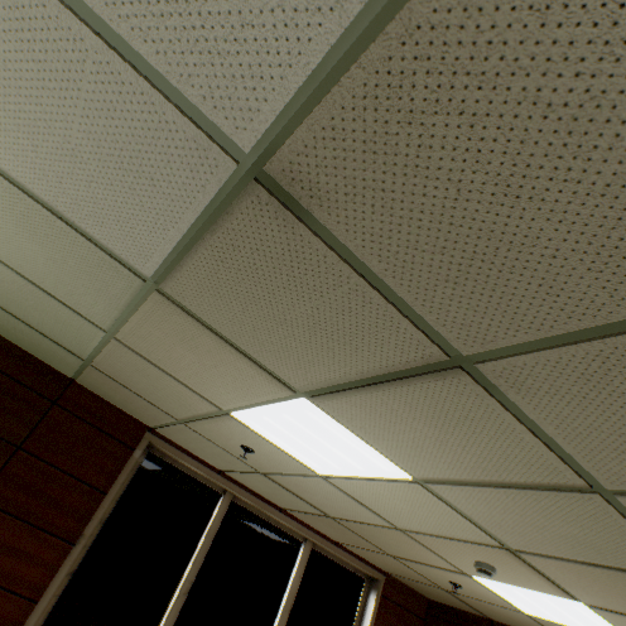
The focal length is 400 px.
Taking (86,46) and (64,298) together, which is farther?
(64,298)

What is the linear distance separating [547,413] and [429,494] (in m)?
1.40

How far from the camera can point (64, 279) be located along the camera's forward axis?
224cm

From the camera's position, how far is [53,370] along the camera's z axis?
407 cm

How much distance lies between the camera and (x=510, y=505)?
2348 millimetres

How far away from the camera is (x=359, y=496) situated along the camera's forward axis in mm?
3385

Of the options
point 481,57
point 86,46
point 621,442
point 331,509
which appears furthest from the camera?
point 331,509

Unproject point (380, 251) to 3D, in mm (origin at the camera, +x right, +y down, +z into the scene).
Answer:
(199, -184, 1239)

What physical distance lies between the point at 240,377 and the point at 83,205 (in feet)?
4.11

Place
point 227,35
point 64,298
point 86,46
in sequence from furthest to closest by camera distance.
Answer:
point 64,298 > point 86,46 > point 227,35

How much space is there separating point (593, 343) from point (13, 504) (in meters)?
4.63

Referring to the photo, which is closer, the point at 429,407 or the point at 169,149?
the point at 169,149

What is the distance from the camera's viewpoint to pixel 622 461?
162 centimetres

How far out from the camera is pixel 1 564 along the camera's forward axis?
3.40 m

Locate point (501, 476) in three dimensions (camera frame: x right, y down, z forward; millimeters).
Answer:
(943, 827, 2108)

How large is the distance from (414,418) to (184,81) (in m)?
1.67

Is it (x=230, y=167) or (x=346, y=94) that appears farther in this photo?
(x=230, y=167)

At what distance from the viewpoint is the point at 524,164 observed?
0.91 metres

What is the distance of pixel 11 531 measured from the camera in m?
3.50

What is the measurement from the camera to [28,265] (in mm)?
2280

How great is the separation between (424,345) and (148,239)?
117cm

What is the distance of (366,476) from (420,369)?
61.6 inches

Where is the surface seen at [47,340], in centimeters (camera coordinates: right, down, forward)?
(-232, 24, 334)
